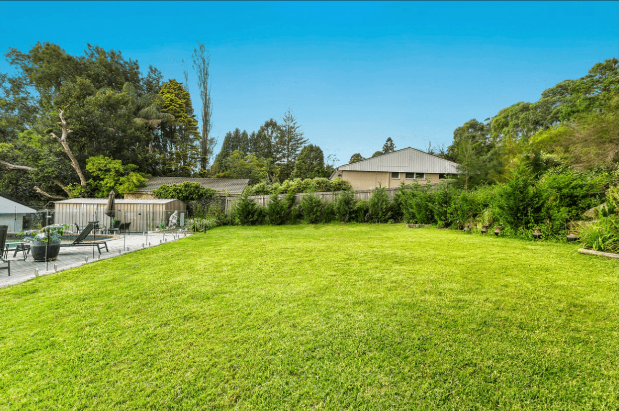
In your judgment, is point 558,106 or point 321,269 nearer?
point 321,269

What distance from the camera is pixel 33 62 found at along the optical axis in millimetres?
25453

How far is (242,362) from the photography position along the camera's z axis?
84.3 inches

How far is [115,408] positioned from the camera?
1691mm

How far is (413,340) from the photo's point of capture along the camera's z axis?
2.43 meters

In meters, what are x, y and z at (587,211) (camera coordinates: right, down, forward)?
(6.98, 0.16, 6.38)

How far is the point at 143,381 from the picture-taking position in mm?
1937

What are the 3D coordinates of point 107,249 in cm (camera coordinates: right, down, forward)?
(-542, 118, 681)

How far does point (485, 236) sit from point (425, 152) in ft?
60.9

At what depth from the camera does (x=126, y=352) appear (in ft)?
7.48

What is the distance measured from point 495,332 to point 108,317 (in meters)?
4.23

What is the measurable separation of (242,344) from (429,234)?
799 cm

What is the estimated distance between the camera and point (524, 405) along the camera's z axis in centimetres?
170

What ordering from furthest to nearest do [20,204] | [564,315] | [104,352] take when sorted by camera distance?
[20,204], [564,315], [104,352]

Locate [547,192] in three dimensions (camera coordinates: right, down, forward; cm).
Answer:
(638, -36, 679)

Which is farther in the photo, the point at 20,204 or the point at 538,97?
the point at 538,97

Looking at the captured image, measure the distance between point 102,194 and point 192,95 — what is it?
62.4 feet

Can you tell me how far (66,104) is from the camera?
21.1m

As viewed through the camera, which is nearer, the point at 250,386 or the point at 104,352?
the point at 250,386

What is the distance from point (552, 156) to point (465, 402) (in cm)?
1588

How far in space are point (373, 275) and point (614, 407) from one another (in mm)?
2904

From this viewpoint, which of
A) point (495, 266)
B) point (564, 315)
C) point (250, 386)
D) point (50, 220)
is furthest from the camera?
point (50, 220)

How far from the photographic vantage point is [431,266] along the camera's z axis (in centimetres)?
491
